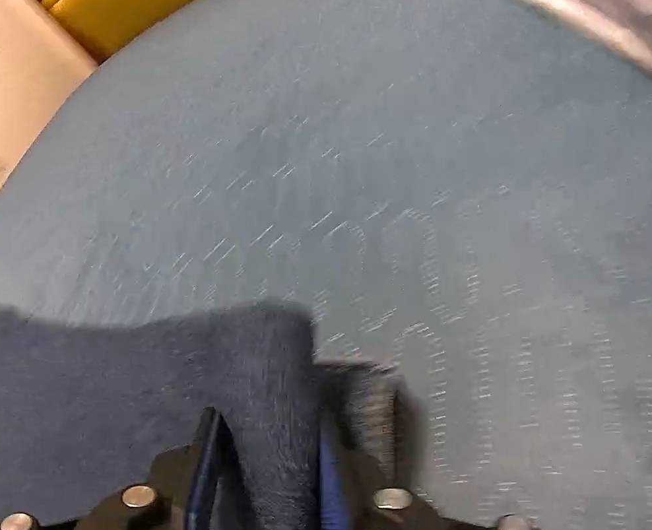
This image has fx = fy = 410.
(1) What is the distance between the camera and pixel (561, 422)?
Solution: 5.3 inches
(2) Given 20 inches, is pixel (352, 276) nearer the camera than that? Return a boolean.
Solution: true
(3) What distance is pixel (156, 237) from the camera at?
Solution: 12.4 inches
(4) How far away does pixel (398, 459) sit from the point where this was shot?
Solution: 5.9 inches
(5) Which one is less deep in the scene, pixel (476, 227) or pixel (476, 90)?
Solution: pixel (476, 227)
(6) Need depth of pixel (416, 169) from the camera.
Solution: 9.5 inches
